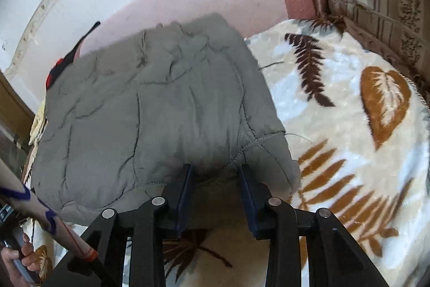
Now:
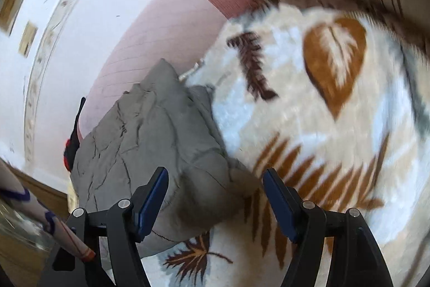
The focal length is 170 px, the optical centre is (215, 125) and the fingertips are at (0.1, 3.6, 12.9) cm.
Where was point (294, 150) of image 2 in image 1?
[338, 162]
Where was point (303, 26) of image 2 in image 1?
[364, 62]
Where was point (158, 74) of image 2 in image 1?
[212, 24]
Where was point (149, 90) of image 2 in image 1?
[193, 33]
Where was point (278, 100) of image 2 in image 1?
[333, 110]
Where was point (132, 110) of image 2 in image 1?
[163, 45]
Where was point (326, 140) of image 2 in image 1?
[366, 164]
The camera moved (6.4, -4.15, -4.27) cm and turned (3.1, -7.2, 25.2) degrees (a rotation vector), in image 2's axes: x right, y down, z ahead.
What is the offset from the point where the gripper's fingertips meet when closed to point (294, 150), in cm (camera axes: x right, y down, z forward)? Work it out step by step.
Match in image 1: (338, 162)
Lens distortion: too large to triangulate
Depth by eye: about 15.9 cm
Right of the camera: about 8.1 cm
Down from the camera: about 2.5 cm
From the fingertips = (right, down, depth) - fingertips = (8.1, 2.5, 15.9) - (0.1, 3.6, 12.9) = (8.0, -1.1, 3.0) cm
Between the fingers? no
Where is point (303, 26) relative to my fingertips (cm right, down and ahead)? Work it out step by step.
Match in image 1: (364, 62)
Lens distortion: too large to triangulate
Depth by eye: about 20.8 cm
Right of the camera: about 14.0 cm
Down from the camera: about -15.5 cm
From the fingertips = (right, down, depth) - fingertips = (14.0, -15.5, 20.8) - (0.1, 3.6, 12.9) = (13.9, -19.1, 7.9) cm
Between the fingers? no
